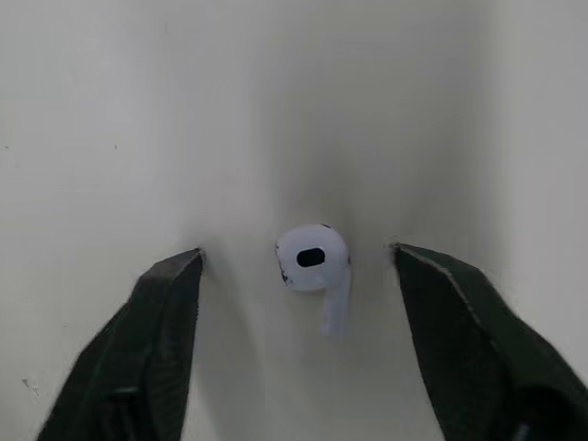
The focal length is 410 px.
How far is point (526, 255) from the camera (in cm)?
10.5
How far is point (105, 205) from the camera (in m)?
0.10
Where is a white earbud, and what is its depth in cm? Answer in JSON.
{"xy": [313, 254], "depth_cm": 10.0}
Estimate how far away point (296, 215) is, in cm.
9.8
